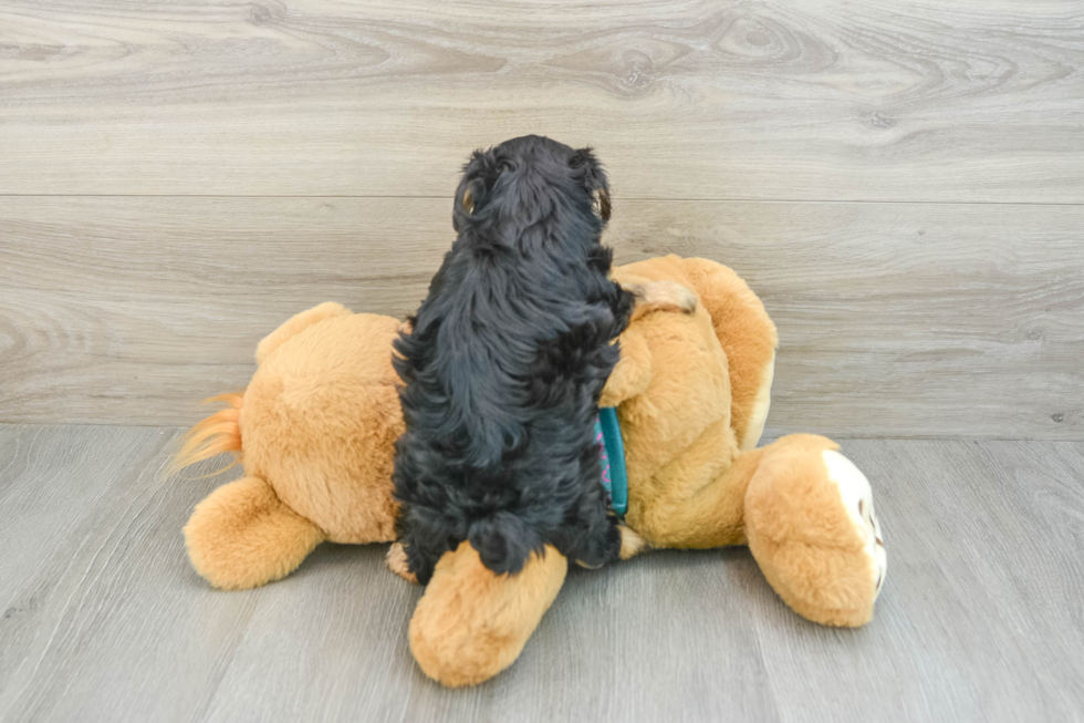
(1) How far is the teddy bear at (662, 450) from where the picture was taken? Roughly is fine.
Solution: 66cm.
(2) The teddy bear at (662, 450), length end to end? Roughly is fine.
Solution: 45cm.
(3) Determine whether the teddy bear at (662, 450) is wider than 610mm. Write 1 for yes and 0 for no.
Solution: 0
